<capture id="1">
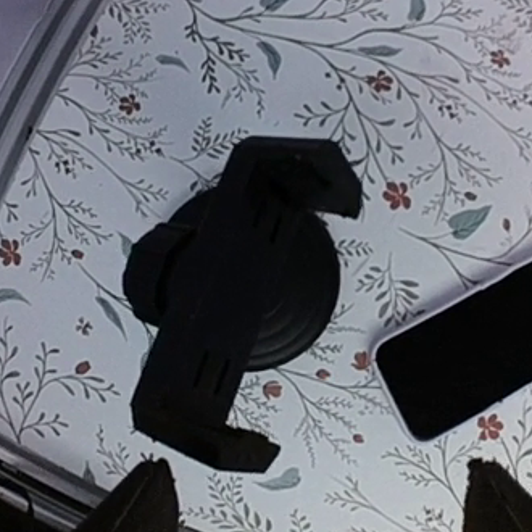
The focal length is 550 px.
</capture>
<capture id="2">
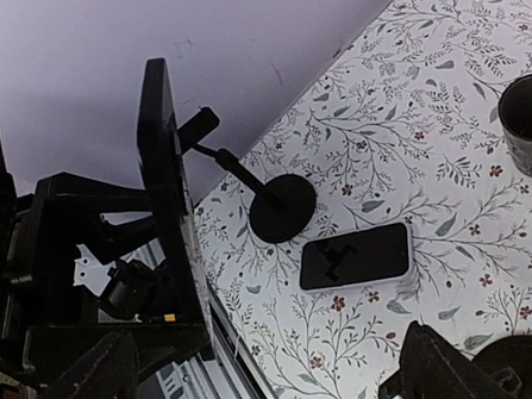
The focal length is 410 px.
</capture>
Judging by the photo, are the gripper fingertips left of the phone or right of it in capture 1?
Left.

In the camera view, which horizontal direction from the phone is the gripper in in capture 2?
Left.

